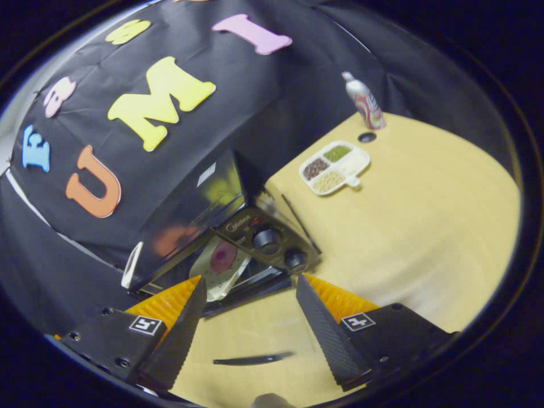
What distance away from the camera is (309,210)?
0.390 meters

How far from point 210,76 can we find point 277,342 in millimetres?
759

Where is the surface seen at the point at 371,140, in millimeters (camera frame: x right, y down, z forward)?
(267, -187, 395)

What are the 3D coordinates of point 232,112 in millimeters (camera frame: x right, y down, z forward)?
(-115, -332, 497)

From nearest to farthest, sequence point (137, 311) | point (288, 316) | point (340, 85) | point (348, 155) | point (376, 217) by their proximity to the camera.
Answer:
point (137, 311) → point (288, 316) → point (376, 217) → point (348, 155) → point (340, 85)

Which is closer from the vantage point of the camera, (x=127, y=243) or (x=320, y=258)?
(x=320, y=258)

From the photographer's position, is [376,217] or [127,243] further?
[127,243]

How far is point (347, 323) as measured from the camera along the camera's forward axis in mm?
67

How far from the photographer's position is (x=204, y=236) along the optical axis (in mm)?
186

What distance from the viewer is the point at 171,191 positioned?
0.577 metres

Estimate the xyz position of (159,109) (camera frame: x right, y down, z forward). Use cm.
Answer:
(-35.4, -36.1, 43.0)

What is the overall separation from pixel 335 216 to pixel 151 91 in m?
0.688

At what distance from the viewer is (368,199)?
12.31 inches

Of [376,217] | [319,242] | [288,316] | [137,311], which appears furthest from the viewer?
[319,242]

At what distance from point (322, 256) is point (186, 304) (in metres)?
0.255

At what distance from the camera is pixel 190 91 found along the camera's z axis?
0.426 m

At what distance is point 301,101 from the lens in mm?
515

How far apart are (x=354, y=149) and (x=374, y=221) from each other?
0.218 meters

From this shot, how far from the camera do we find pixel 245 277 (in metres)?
0.287

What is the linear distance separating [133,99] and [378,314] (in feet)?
2.540

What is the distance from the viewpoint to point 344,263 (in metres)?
0.265

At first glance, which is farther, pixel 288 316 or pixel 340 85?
pixel 340 85

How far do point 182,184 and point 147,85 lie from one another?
17.72 inches
